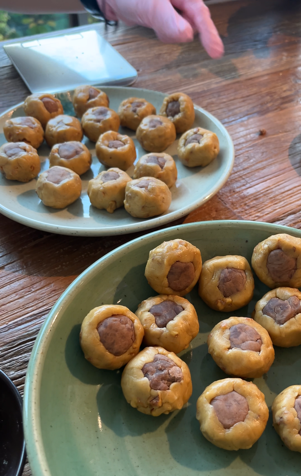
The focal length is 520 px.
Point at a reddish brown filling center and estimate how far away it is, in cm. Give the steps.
Pixel: (116, 334)
Endpoints: (113, 315), (120, 355)
Size in pixels = sqrt((120 - 113)^2 + (355 - 315)^2) = 41 px
Real size: about 2.4 cm
Distance from the camera = focal length * real size / size in pixels = 520 * 2.4 / 41 = 30.4 cm
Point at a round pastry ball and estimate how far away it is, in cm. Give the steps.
Pixel: (232, 413)
Endpoints: (212, 383), (252, 444)
Size in pixels = sqrt((252 - 212)^2 + (444 - 383)^2) = 73 px
Real size: about 4.0 cm
Distance from the camera = focal length * real size / size in pixels = 520 * 4.0 / 73 = 28.5 cm
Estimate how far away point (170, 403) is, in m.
0.29
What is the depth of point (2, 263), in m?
0.40
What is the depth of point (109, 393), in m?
0.31
